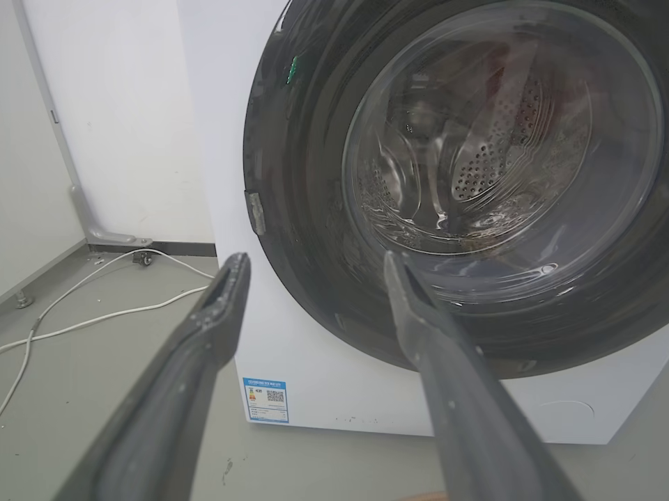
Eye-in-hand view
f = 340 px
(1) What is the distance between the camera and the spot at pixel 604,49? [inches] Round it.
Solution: 11 inches
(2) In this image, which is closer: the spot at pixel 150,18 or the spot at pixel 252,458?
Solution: the spot at pixel 252,458
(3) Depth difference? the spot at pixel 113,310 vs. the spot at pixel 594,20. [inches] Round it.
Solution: 27 inches
